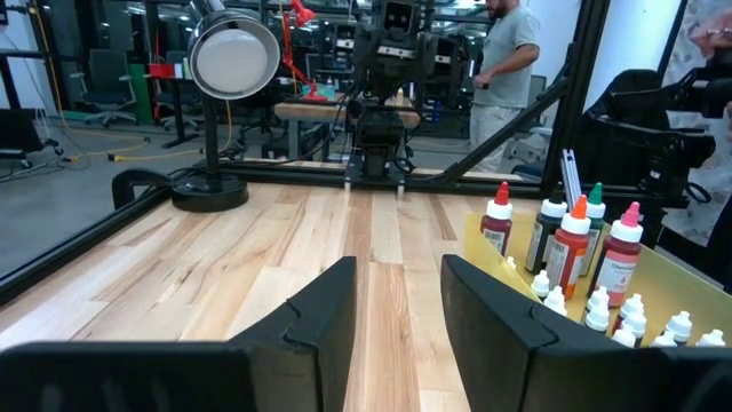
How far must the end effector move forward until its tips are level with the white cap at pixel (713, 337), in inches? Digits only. 6.4
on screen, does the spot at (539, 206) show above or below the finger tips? Above
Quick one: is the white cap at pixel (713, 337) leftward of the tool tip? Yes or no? No
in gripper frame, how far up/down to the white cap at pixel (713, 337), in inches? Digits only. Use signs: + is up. -6.0
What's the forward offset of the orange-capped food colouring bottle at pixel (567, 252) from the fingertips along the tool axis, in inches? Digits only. 10.8
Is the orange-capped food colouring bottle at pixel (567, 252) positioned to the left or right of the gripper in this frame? right
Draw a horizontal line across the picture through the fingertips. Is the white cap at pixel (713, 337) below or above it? Below
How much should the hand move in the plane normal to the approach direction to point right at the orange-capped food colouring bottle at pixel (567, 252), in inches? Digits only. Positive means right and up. (8.3, -5.1)
